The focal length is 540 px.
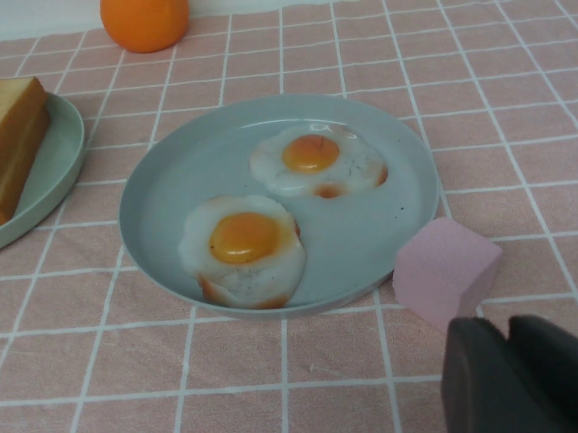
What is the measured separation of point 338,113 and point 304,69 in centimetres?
9.0

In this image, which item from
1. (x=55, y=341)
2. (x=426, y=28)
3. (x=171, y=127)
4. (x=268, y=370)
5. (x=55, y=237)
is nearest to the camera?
(x=268, y=370)

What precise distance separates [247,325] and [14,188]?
0.193 metres

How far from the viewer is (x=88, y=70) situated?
484mm

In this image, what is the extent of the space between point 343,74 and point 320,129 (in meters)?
0.085

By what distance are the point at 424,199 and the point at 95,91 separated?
0.294 meters

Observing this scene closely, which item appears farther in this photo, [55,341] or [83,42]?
[83,42]

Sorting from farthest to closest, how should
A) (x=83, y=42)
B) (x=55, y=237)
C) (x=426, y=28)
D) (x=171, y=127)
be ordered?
(x=83, y=42) > (x=426, y=28) > (x=171, y=127) > (x=55, y=237)

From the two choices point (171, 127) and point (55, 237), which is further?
point (171, 127)

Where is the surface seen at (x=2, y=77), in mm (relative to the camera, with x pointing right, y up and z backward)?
(-258, 125, -492)

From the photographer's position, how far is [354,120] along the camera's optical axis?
36.9cm

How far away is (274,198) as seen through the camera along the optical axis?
335 mm

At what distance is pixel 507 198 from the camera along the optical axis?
12.57 inches

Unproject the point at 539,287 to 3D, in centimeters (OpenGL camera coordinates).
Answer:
(12.4, -3.5, -27.3)

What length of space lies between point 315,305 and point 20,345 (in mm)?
154

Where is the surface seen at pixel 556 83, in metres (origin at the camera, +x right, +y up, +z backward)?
(0.190, 0.094, -0.396)

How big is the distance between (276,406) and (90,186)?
209 millimetres

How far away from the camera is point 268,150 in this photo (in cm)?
36.1

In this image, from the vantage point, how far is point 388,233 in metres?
0.304

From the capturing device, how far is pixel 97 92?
17.90 inches

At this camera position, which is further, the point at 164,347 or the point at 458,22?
the point at 458,22

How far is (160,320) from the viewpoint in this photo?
28.2 centimetres

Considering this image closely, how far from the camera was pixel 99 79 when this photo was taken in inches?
18.49
